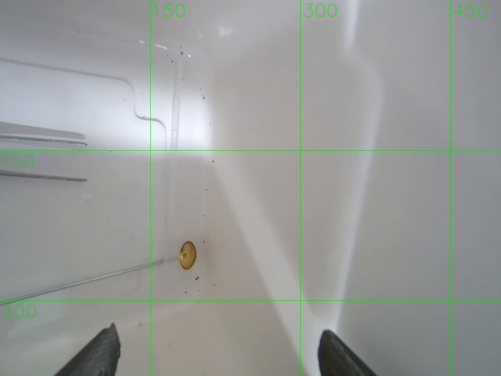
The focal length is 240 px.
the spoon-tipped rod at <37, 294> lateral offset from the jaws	left: 0.111 meters
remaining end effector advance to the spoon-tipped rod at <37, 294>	0.051 meters
